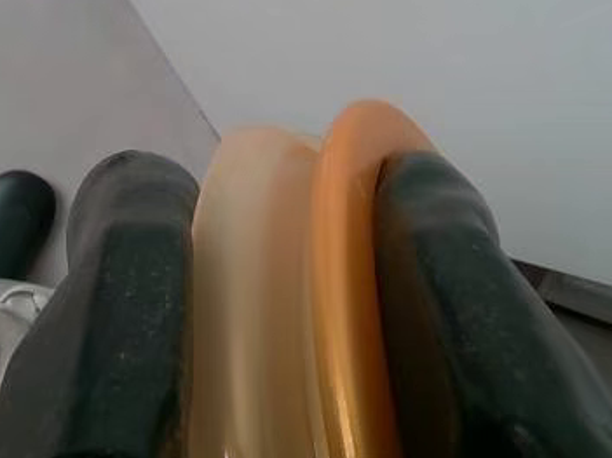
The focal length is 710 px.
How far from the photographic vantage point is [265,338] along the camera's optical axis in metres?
0.08

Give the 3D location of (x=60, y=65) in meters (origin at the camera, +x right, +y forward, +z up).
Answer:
(-0.218, 0.600, 0.145)

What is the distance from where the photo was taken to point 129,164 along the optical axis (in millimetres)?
99

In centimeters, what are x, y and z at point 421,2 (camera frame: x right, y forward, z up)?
(4.9, 30.2, 9.7)

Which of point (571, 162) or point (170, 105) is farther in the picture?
point (170, 105)

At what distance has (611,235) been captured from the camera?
0.32 m

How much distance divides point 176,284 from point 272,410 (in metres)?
0.02

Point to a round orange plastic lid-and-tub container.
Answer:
(300, 340)

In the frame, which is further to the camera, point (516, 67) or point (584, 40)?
point (516, 67)

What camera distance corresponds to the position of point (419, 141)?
109mm

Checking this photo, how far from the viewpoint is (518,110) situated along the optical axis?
1.000 feet

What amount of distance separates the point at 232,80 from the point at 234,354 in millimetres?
494

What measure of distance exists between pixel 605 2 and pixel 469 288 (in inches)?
7.74

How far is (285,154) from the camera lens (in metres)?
0.10

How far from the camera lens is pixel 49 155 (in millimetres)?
612

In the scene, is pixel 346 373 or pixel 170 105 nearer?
pixel 346 373

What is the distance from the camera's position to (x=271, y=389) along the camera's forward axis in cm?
7.3
